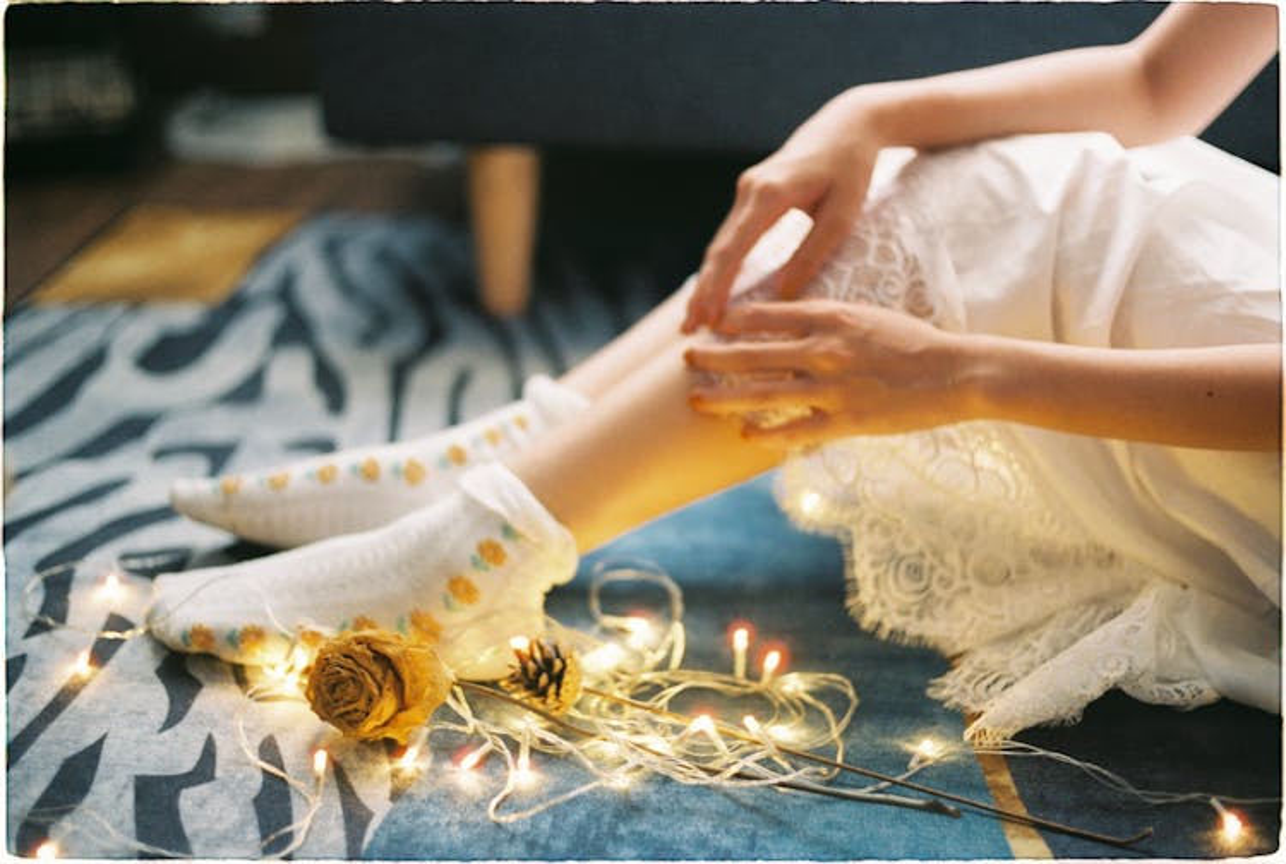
Depth estimate for the white knit sock located at [388, 583], please.
A. 18 inches
B. 8 inches
C. 4 inches
D. 38 inches
D
Can the hand, opened 0.74 inches, get around the pine cone located at [546, 676]?
A. No
B. Yes
A
Quick question, how long is the white knit sock located at [388, 583]?
A. 9 inches
B. 5 inches
C. 3 inches
D. 15 inches
A
The pine cone located at [546, 676] is how far from the camera?
A. 19 inches
B. 36 inches
B
